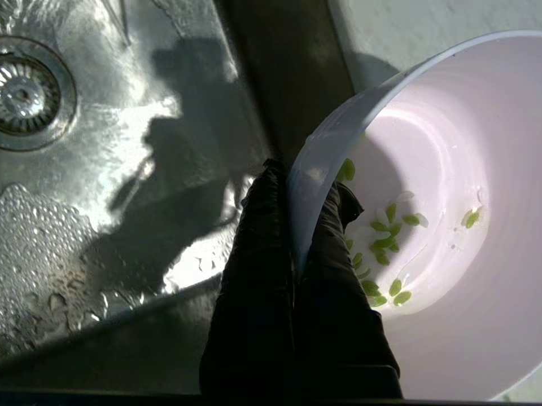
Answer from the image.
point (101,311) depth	40.6 centimetres.
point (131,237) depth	40.4 centimetres.
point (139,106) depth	38.9 centimetres.
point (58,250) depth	38.8 centimetres.
